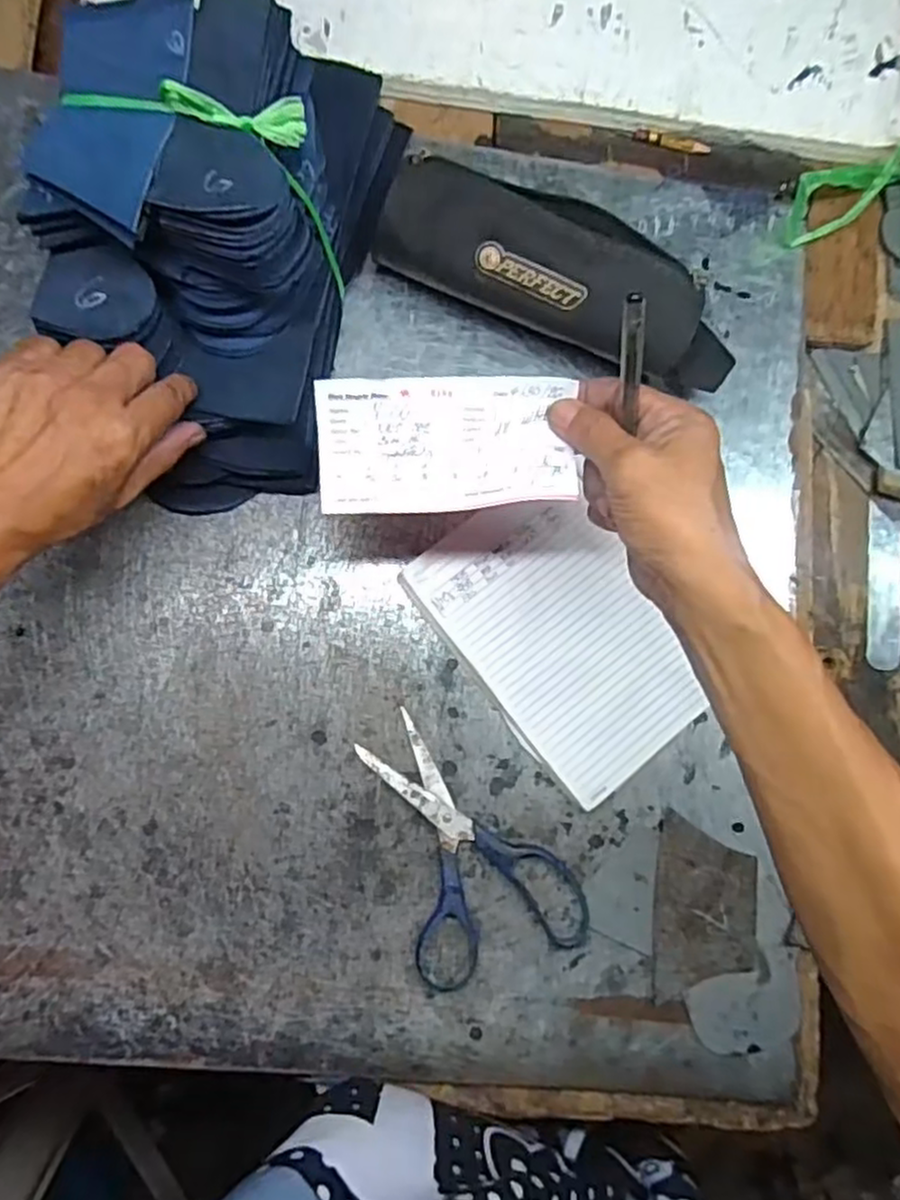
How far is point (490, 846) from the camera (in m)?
0.451
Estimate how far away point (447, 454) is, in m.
0.371
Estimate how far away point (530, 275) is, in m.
0.439
